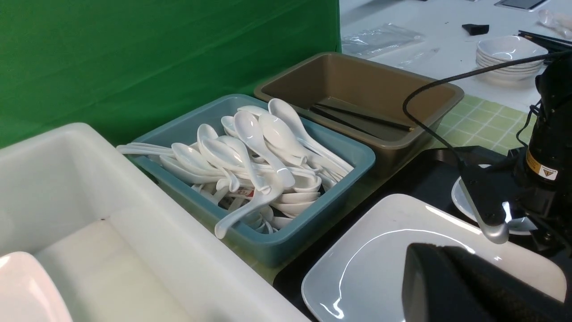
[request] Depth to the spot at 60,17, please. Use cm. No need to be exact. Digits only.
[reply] 49
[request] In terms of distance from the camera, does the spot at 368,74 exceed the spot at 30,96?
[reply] Yes.
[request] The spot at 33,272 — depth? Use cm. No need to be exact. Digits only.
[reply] 48
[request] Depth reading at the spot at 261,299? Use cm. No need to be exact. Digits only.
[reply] 31
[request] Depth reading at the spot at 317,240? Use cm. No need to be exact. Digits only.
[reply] 53
